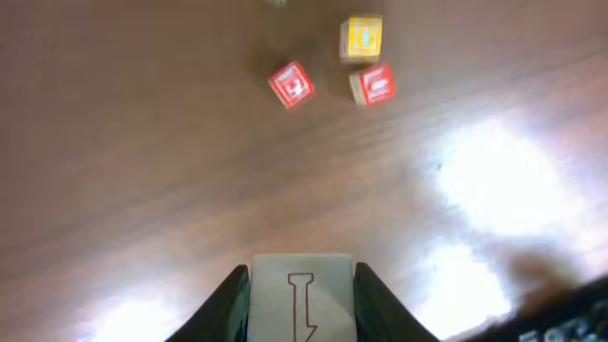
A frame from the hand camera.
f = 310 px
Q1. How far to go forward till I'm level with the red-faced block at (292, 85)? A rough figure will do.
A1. approx. 21 cm

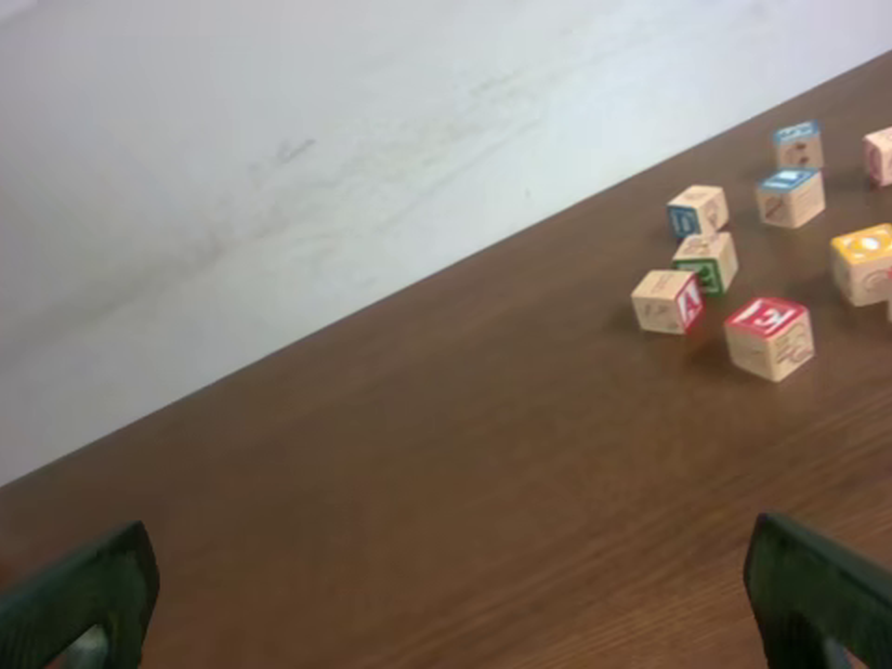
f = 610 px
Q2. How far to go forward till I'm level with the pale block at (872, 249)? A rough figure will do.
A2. approx. 24 cm

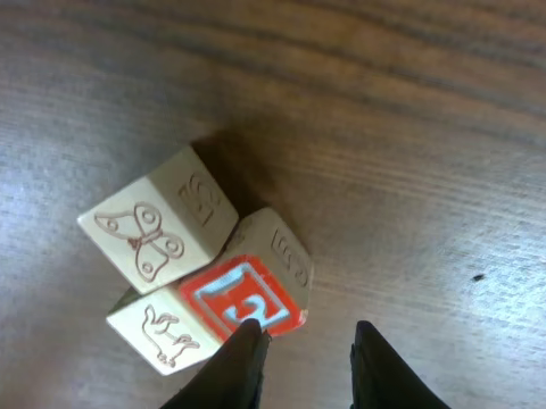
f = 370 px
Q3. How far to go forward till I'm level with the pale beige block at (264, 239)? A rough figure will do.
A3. approx. 3 cm

